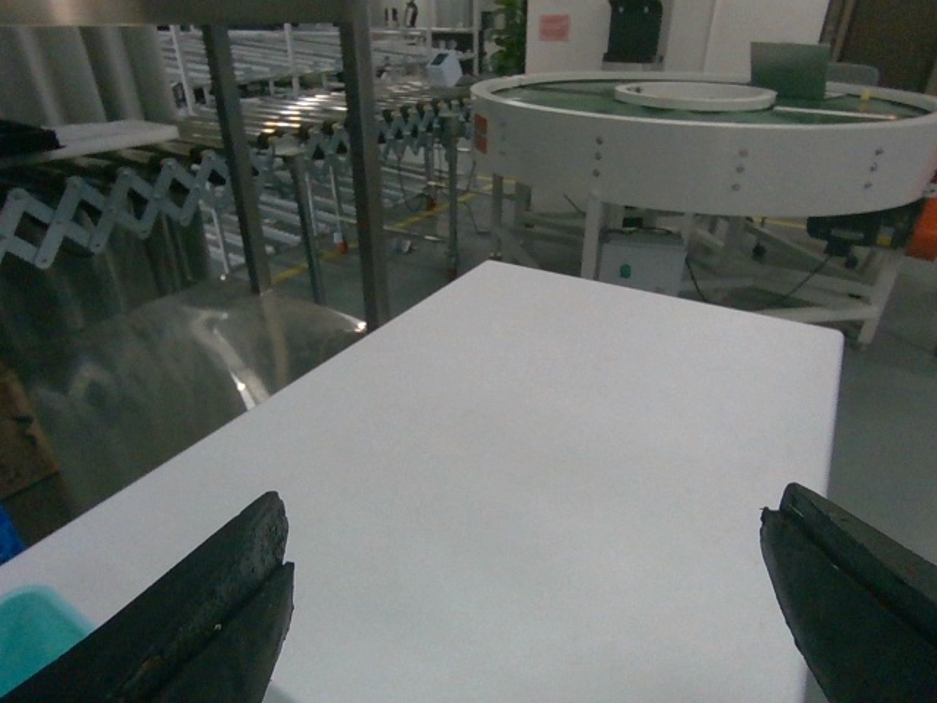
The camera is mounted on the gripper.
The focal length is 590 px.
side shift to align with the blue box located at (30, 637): left 216 millimeters
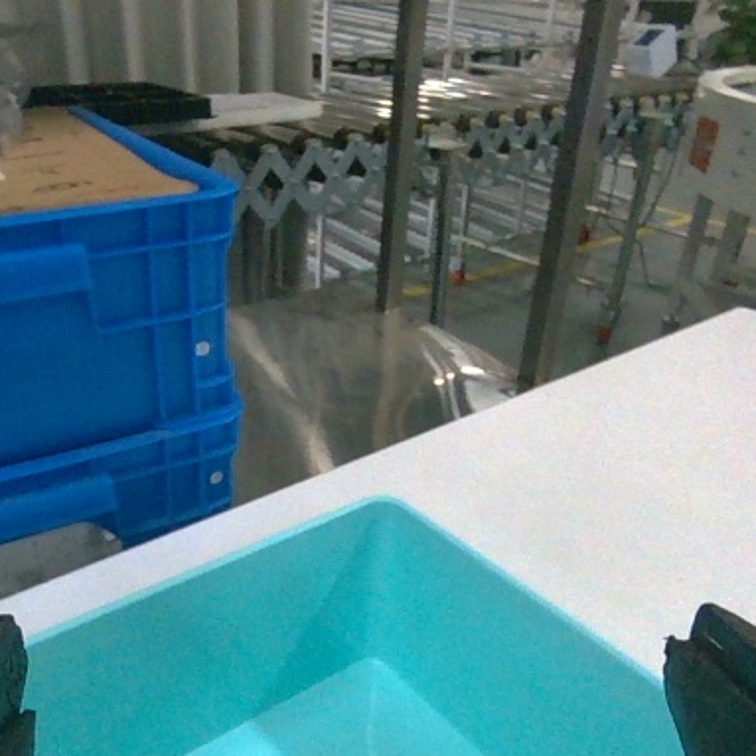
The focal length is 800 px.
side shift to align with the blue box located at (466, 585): right 69 millimeters
